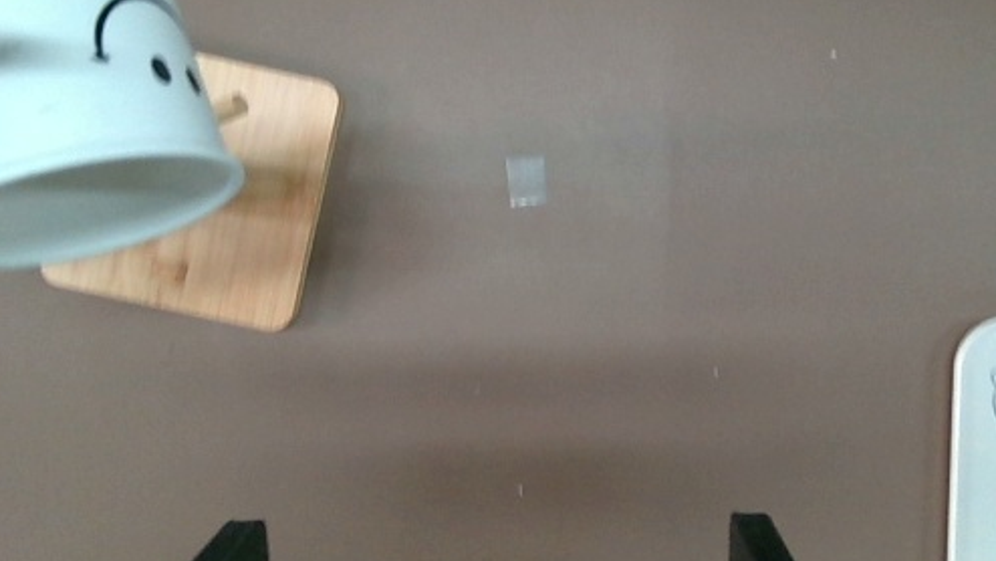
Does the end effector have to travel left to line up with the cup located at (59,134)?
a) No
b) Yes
b) Yes
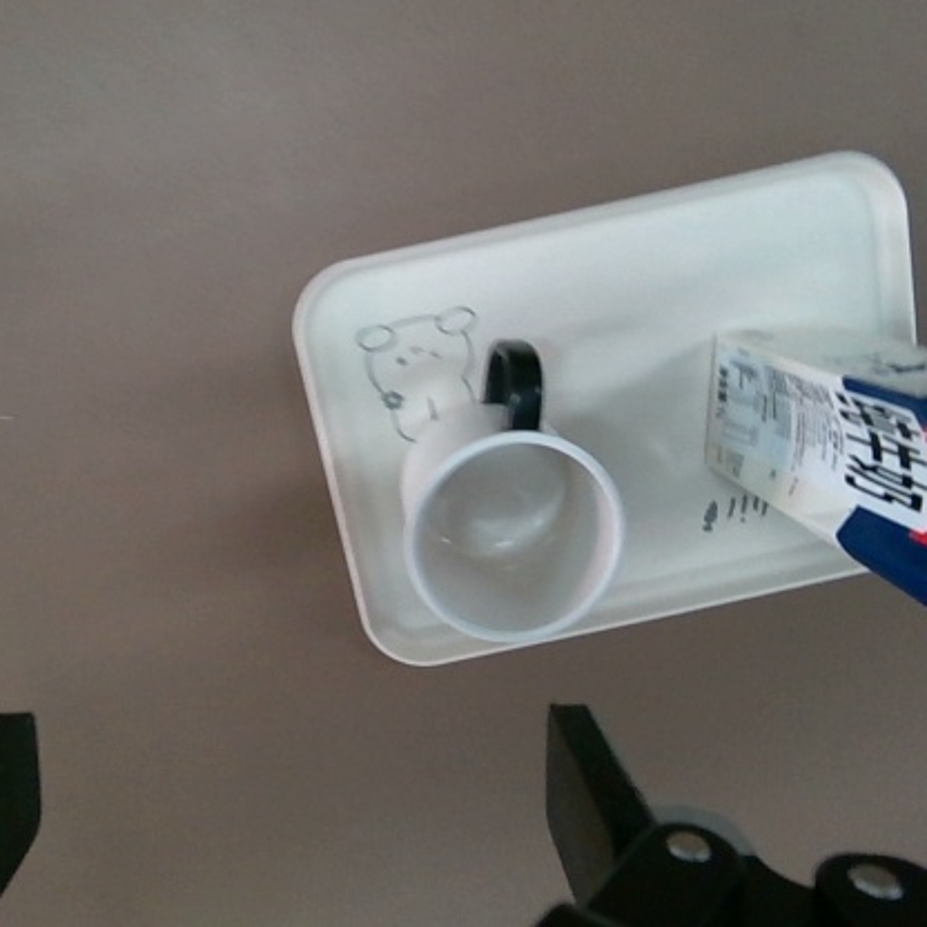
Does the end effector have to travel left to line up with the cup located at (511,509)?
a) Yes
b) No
b) No
